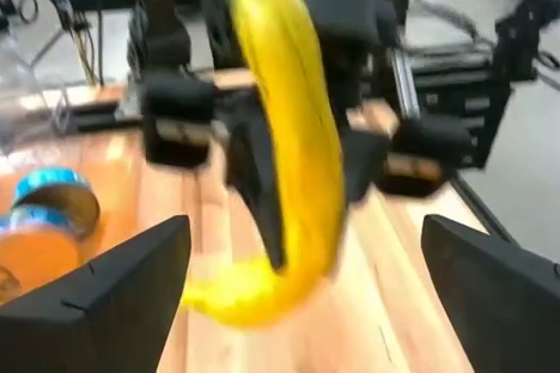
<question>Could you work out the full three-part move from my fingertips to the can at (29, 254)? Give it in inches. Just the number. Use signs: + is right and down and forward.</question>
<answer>-9.2, 5.6, 7.9</answer>
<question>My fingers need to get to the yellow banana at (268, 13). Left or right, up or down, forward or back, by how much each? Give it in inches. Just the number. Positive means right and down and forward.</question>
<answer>-0.5, -2.3, 1.0</answer>
